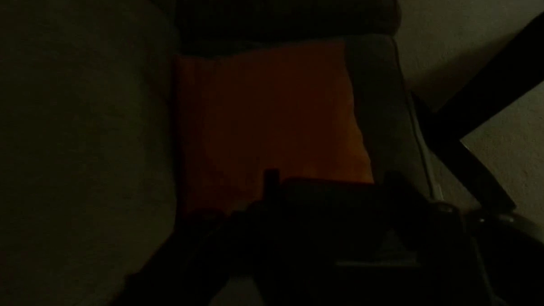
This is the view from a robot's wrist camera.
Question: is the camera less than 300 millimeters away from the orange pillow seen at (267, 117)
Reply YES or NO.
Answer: NO.

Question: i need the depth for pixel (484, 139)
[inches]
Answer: 48.3 inches.

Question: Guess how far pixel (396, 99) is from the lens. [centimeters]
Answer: 80.1 centimeters.

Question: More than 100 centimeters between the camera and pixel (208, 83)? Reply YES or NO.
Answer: NO.

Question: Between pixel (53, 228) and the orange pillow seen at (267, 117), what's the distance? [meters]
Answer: 0.377 meters.

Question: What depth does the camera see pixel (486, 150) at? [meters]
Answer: 1.215 meters.

